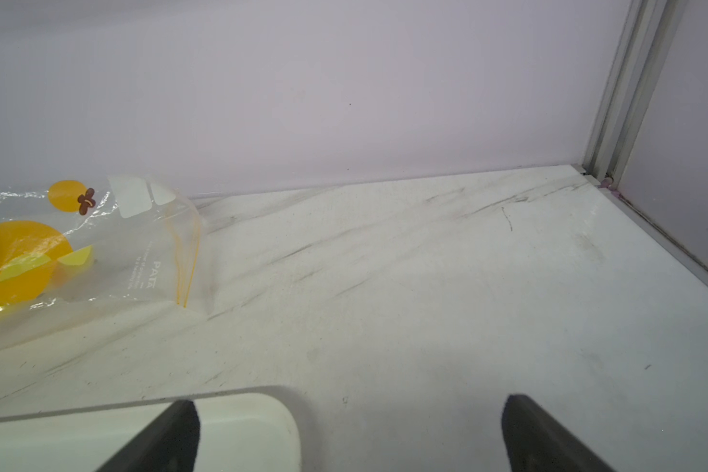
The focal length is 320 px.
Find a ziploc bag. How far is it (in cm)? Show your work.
Pixel: (71, 254)
Edge pixels: (41, 189), (57, 329)
Apparent span = √((57 − 41)² + (329 − 189)²) = 141 px
True span ≈ 11.5 cm
Distance from the camera = focal length × true span / apparent span = 320 × 11.5 / 141 = 26.1 cm
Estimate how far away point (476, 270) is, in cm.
26.9
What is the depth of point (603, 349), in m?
0.20
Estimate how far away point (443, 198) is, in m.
0.35
